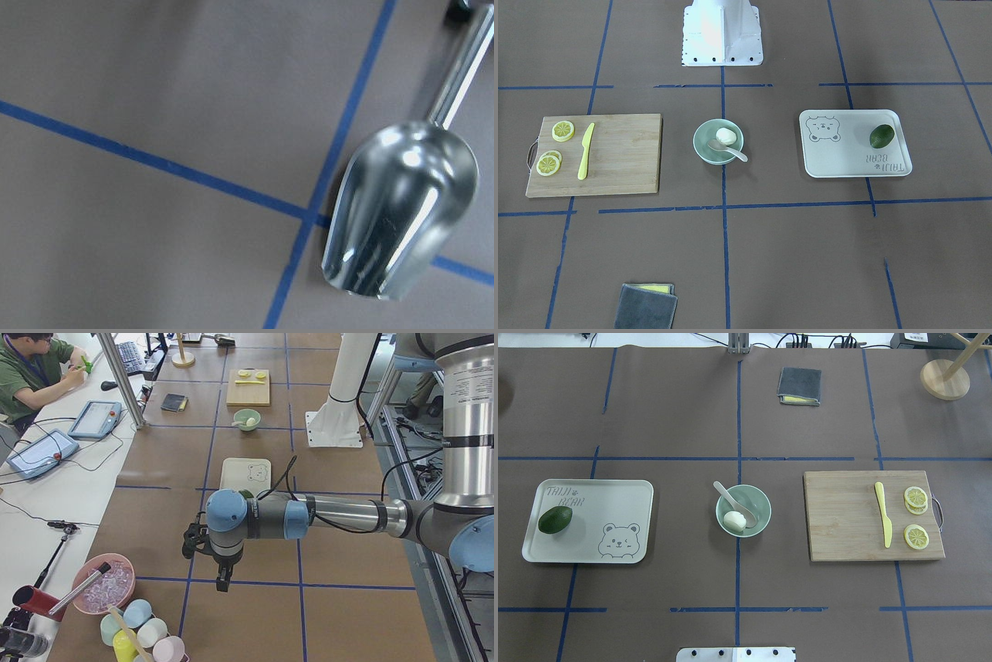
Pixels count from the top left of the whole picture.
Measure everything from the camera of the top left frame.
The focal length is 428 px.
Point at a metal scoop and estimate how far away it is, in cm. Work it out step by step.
Location: (398, 209)
Edges: (386, 127), (477, 189)
Size in the image = √((477 - 386)² + (189 - 127)²) = 110 px
True size ≈ 8.2 cm
Depth = focal length × true size / size in the image = 428 × 8.2 / 110 = 31.9 cm
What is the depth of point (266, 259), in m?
0.36
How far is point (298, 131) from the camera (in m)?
0.36
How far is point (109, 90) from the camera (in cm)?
35.8
